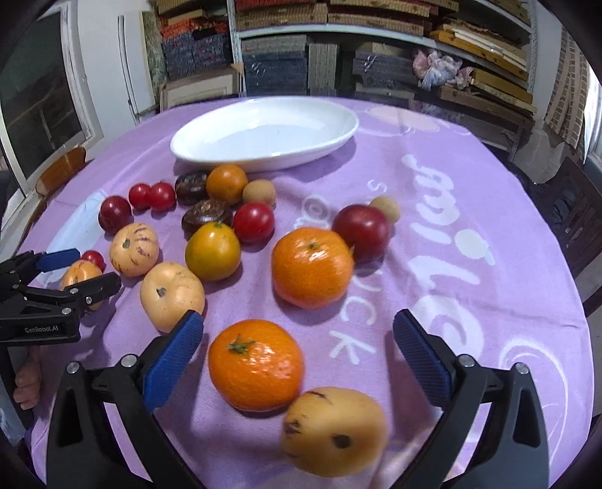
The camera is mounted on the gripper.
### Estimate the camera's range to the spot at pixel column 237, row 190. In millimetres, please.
193

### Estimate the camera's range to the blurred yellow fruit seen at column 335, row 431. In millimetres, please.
66

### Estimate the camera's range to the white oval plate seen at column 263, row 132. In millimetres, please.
316

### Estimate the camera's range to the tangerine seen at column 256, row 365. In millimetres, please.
85

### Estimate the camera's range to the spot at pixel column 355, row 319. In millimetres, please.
133

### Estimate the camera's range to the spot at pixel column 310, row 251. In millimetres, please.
119

